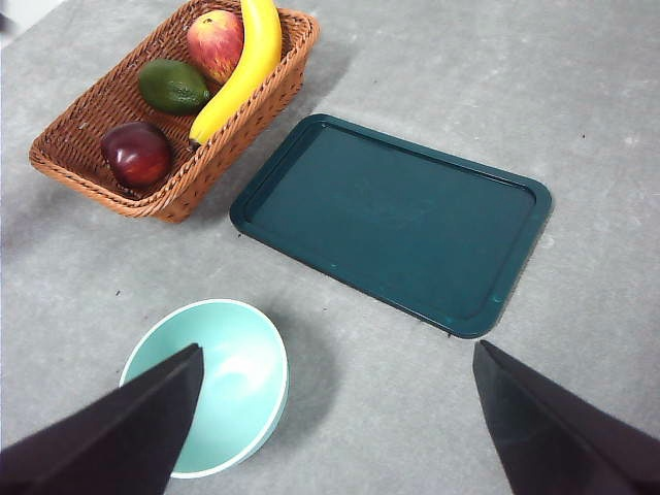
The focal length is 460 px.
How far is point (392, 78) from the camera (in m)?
0.526
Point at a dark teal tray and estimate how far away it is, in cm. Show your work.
Position in the image: (392, 221)
Edge pixels: (274, 152), (522, 271)
Size in pixels = sqrt((522 - 274)^2 + (271 - 152)^2) = 275 px
Actual size ≈ 27.1 cm
Depth = focal length * actual size / size in pixels = 460 * 27.1 / 275 = 45.3 cm
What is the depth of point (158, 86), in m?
0.496
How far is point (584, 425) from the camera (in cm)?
8.0
